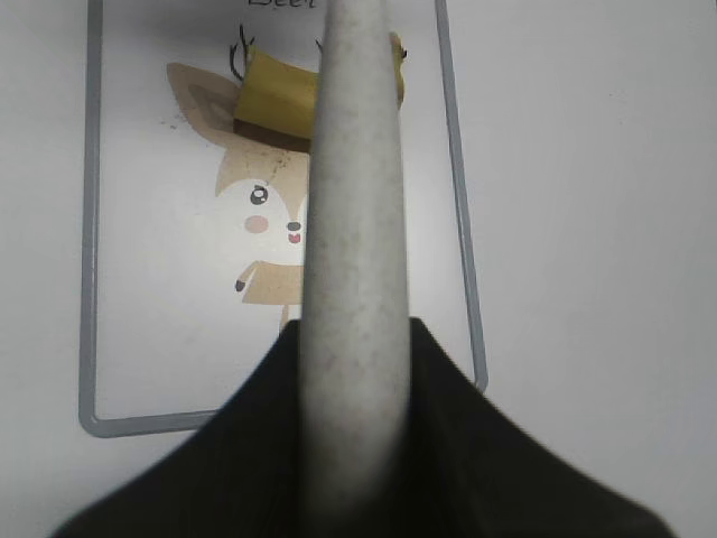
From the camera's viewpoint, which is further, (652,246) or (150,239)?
(652,246)

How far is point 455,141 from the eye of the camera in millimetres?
349

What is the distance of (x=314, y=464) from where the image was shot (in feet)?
0.28

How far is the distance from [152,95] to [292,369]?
274 millimetres

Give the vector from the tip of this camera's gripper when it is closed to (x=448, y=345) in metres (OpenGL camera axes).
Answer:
(0.054, -0.032, -0.205)

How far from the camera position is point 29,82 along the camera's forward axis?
1.030 ft

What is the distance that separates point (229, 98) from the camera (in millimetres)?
328

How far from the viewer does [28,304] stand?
29.5cm

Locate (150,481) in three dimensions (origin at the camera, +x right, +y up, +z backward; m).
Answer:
(-0.025, -0.028, -0.066)

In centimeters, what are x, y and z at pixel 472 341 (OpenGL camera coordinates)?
(6.7, -5.6, -32.8)

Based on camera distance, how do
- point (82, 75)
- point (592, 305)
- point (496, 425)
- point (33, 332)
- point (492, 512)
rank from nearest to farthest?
point (492, 512) → point (496, 425) → point (33, 332) → point (82, 75) → point (592, 305)

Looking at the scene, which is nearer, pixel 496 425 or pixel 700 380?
pixel 496 425

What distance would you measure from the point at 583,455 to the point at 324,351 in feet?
0.99

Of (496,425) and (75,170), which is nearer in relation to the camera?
(496,425)

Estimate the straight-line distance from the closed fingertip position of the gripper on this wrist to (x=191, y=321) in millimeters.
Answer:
204

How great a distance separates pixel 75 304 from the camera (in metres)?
0.30

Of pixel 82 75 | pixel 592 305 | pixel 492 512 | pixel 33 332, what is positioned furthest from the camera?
pixel 592 305

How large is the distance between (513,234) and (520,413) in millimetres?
108

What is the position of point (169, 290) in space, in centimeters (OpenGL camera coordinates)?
(-10.5, -2.4, -30.4)

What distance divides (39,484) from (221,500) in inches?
11.09

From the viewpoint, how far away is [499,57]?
1.201 ft

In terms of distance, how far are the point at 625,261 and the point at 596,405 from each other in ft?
0.31

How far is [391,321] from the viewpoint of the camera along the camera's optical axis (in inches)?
3.44

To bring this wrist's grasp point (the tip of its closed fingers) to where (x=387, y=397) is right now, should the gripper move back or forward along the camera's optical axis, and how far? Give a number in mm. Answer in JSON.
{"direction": "back", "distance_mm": 37}

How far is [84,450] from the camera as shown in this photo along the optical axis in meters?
0.29

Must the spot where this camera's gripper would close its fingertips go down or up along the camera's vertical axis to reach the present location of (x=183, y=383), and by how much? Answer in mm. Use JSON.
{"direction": "down", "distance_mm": 48}

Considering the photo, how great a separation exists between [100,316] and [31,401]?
0.05m
